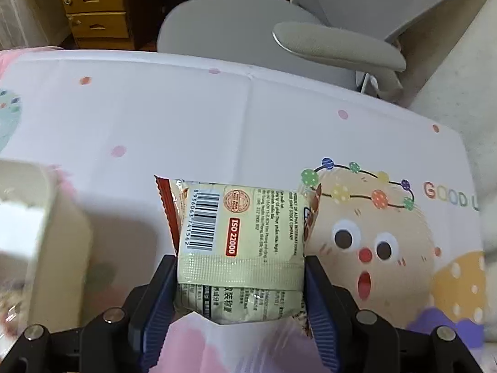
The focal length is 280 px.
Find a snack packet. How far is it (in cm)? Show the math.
Pixel: (239, 240)
Opposite edges: (227, 323), (231, 185)
Size in pixels = sqrt((231 - 227)**2 + (323 - 185)**2) = 138 px
True size ~ 6.0 cm
Distance from the camera = focal length * true size / size in pixels = 280 * 6.0 / 138 = 12.2 cm
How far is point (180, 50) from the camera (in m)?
0.58
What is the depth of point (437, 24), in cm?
35.0
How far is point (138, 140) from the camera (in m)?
0.25
